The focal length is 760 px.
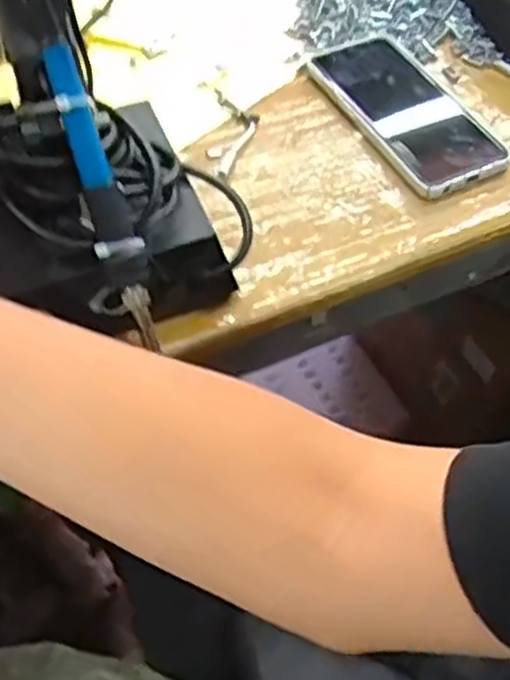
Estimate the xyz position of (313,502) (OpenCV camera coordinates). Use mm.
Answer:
(19, 52, 247)

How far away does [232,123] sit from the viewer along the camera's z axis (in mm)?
542

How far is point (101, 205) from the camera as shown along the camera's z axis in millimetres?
383

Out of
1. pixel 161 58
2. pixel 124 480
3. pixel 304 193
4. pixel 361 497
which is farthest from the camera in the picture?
pixel 161 58

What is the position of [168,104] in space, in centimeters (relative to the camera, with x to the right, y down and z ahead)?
(-6.3, -17.5, 56.1)

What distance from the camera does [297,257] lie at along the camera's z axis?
477mm

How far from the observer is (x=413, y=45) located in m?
0.591

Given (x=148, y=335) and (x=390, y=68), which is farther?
(x=390, y=68)

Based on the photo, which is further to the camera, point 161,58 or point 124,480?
point 161,58

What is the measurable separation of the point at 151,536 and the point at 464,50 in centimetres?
48.9

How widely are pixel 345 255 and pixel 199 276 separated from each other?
10.2cm

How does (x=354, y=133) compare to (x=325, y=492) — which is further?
(x=354, y=133)

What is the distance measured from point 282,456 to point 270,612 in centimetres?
5.5

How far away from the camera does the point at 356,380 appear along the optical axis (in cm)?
131.0

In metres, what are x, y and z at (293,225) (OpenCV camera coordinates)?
(0.026, -0.075, 0.493)

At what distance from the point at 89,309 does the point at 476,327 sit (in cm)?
63.8

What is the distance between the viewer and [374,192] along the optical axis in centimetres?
50.5

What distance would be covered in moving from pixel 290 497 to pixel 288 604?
0.039 m

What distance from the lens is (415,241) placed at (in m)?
0.486

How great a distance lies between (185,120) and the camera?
0.554 meters

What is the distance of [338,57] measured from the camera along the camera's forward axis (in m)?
0.576

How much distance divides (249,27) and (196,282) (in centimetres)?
28.6

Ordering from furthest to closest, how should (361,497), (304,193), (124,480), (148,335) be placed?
1. (304,193)
2. (148,335)
3. (124,480)
4. (361,497)
